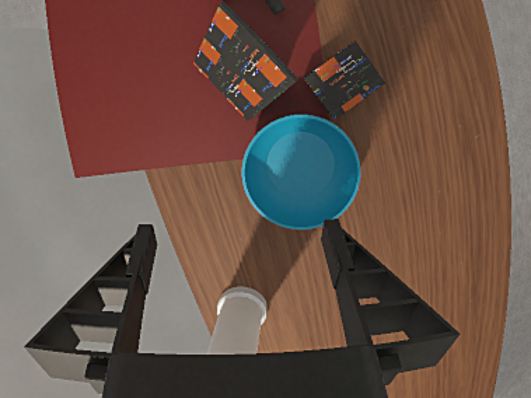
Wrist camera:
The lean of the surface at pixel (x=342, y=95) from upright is 90 degrees.
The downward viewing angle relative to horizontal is 70 degrees.
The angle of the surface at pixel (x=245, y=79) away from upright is 34 degrees.
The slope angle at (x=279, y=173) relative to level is 0 degrees.
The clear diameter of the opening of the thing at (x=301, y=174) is 15.8 cm.
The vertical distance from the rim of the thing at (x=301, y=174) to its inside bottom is 5.2 cm.
